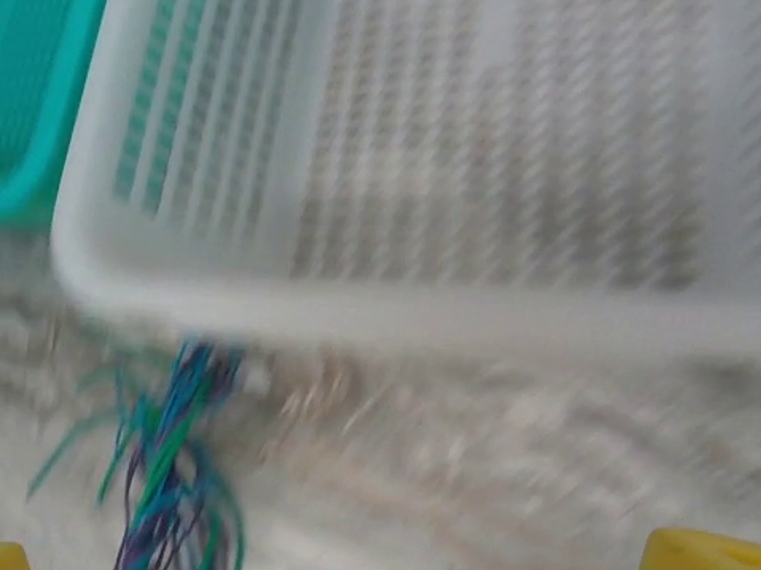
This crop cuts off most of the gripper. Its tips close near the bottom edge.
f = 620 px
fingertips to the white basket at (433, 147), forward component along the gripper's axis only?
Estimated 225 millimeters.
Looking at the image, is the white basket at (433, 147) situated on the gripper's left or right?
The white basket at (433, 147)? right.
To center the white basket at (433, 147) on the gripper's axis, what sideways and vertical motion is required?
Move the gripper 48 millimeters right and 26 millimeters up.
